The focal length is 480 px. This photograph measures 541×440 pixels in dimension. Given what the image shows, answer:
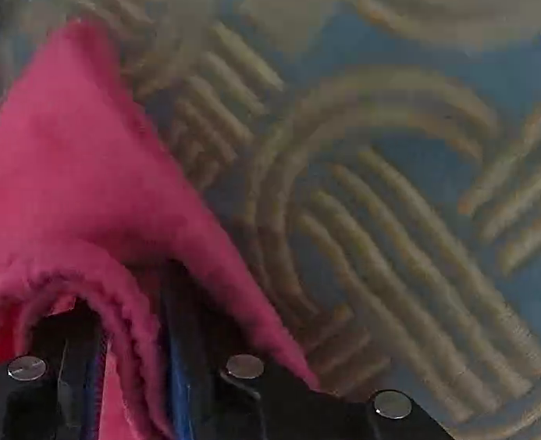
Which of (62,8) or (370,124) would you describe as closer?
(370,124)

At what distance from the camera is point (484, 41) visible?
0.061 meters

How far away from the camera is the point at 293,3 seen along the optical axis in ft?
0.243

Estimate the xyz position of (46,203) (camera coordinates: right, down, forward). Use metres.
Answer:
(-0.054, -0.003, 0.108)

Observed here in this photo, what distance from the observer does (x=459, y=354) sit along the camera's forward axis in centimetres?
7.7

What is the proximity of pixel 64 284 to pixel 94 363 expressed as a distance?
20mm

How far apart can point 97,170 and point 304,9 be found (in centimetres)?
5.8

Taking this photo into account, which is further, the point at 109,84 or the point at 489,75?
the point at 109,84

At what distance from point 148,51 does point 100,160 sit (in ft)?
0.087

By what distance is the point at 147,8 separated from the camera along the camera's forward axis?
0.091m

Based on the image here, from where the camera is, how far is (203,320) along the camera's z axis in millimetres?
90

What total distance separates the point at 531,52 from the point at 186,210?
0.231 feet

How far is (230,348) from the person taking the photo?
86 millimetres

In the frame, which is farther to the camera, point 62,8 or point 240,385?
point 62,8

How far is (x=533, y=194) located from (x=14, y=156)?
0.114 metres

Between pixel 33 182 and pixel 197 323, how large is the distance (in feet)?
0.186

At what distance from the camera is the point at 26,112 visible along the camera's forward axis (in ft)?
0.346

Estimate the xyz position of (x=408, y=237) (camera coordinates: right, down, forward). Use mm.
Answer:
(23, 3, 77)

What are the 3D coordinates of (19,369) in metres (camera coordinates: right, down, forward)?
(-0.040, 0.026, 0.070)

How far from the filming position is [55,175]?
0.347ft

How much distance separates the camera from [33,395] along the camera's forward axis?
6.7 centimetres
